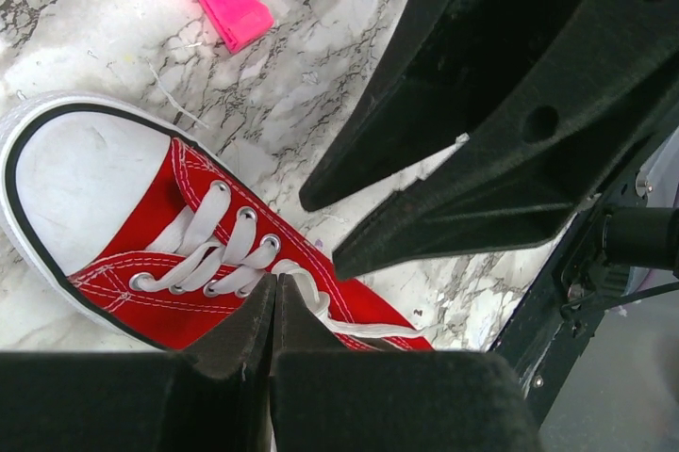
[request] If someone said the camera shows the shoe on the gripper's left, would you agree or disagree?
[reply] agree
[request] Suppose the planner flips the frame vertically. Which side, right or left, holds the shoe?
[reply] left
